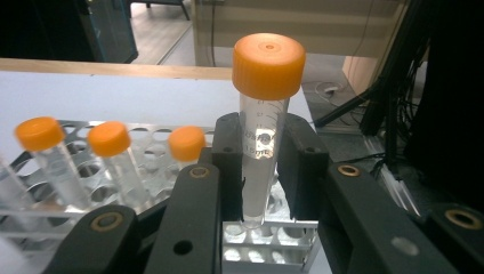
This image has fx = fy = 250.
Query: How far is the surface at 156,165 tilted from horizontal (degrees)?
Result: 13
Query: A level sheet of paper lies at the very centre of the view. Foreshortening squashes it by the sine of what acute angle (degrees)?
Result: 32
